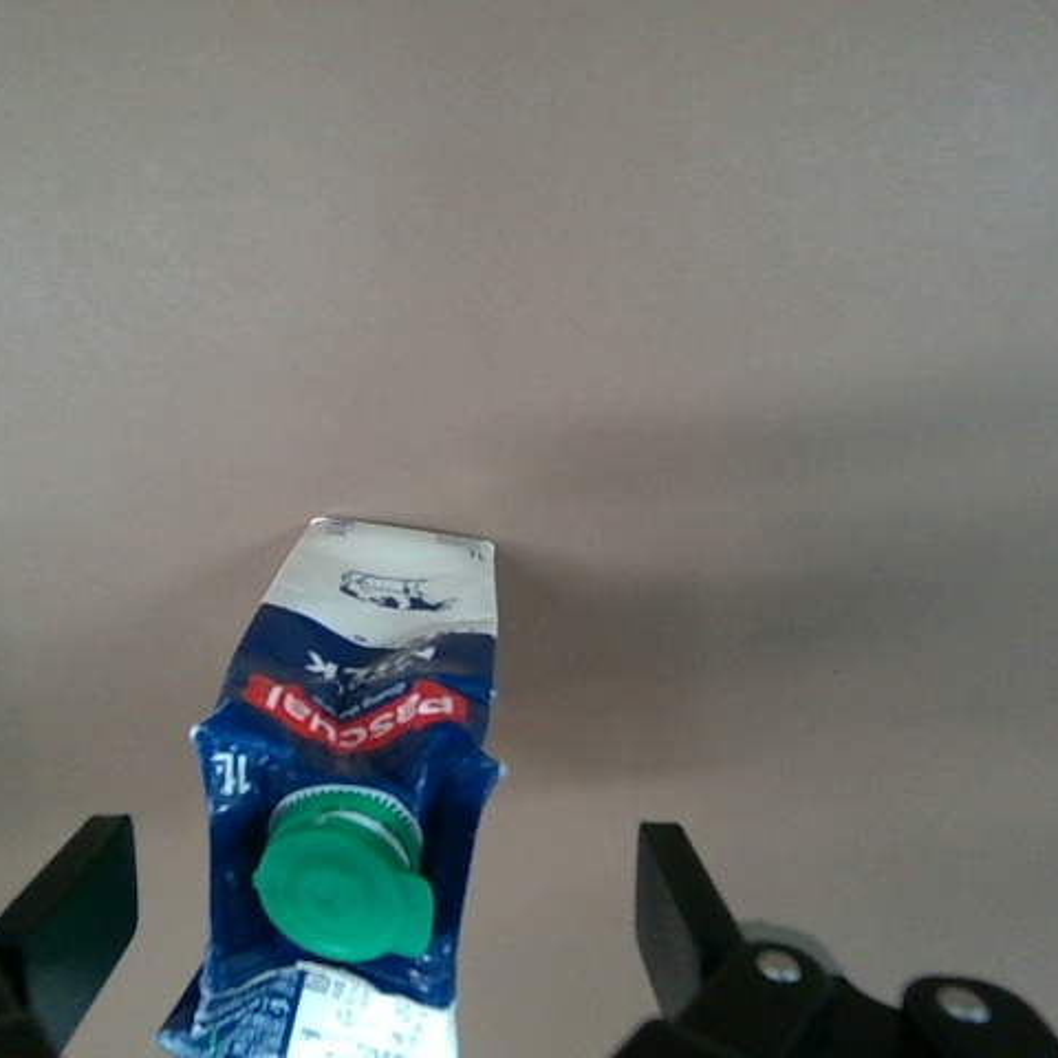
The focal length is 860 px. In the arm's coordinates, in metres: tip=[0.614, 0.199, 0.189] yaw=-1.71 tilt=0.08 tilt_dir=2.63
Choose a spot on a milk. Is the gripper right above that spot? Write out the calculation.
Milk: at (347, 750)
Spot straight below the gripper: (394, 842)
Error right in the picture ~ -0.012 m
Error up in the picture ~ 0.010 m
Picture right, in the arm's axes = (cos(yaw), sin(yaw)) = (cos(-1.71), sin(-1.71)) = (-0.139, -0.990)
Picture up, in the arm's axes = (-sin(yaw), cos(yaw)) = (0.990, -0.139)
Move = error right * picture right + error up * picture up = -0.012 * (-0.139, -0.990) + 0.010 * (0.990, -0.139) = (0.012, 0.010) m
New position = tip + move = (0.614, 0.199) + (0.012, 0.010) = (0.626, 0.209) m
Length of the move = sqrt(0.012**2 + 0.010**2) = 0.016 m
Lined up (within 0.02 m)? 0.016 < 0.02, so yes
